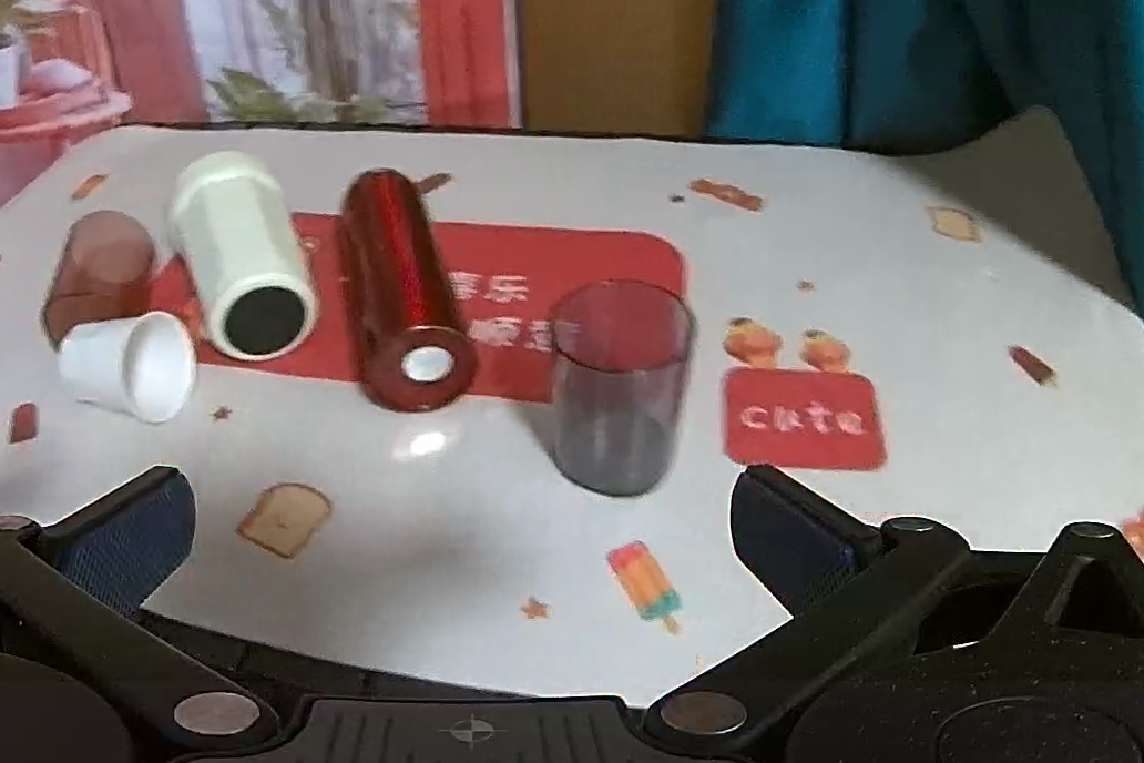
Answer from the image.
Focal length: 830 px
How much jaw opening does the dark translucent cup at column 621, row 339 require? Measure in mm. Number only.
61

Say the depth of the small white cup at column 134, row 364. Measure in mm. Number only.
451

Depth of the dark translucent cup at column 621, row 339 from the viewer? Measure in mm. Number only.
395

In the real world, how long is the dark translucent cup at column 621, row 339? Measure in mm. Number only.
108

